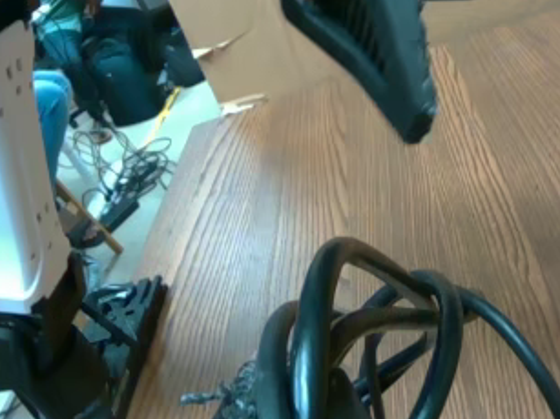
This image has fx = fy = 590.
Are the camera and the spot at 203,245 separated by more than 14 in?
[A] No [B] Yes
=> [B]
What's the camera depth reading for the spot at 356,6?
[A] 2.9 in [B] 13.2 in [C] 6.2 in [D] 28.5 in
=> [C]
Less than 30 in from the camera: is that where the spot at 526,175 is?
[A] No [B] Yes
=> [B]
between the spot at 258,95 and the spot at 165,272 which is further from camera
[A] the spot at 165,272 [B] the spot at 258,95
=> [B]
